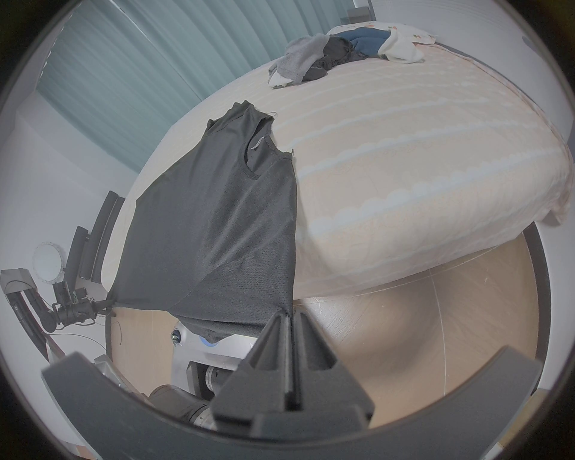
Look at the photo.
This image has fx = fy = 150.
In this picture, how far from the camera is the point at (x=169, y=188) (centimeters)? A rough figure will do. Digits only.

32

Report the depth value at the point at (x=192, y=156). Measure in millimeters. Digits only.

336

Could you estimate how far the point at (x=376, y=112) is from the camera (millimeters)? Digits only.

188

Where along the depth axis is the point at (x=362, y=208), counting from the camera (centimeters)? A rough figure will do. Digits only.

14

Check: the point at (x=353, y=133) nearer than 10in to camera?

yes

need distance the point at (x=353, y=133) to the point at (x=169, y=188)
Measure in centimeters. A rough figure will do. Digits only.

41

